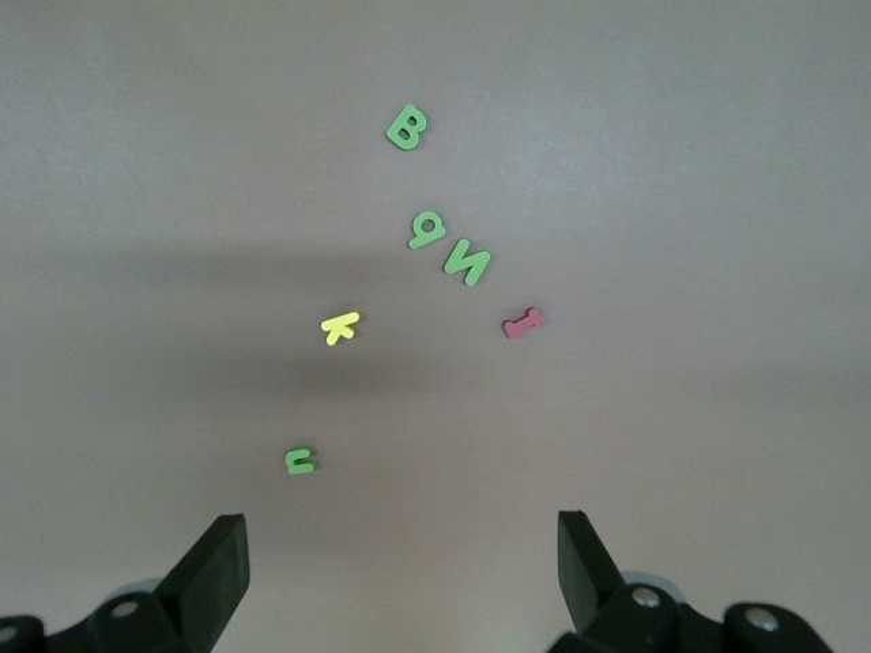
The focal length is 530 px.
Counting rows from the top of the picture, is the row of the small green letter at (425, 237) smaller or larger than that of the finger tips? The row number is smaller for the small green letter at (425, 237).
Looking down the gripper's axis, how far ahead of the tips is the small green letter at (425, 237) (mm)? Roughly 289 mm ahead of the tips.
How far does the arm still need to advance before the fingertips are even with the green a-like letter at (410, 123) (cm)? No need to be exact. About 28 cm, forward only.
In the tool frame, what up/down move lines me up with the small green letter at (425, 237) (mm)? It's 103 mm up.
